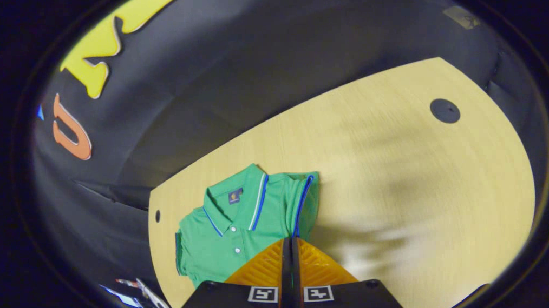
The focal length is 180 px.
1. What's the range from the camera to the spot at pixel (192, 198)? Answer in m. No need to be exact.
Roughly 0.40 meters from the viewpoint.
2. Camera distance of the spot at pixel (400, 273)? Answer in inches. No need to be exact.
I'd estimate 5 inches.
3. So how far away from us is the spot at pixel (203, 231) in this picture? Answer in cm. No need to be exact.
Somewhere near 32 centimeters.
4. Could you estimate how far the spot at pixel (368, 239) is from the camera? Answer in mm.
Close to 169 millimeters.
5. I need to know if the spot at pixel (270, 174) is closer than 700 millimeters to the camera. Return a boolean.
true
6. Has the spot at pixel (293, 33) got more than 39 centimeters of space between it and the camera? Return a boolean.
false
